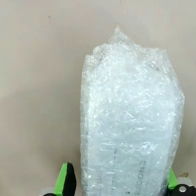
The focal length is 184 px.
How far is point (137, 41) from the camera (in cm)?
15.3
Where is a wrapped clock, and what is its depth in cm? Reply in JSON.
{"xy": [130, 123], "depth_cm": 9.3}
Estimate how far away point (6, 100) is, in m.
0.18
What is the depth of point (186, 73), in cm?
15.7
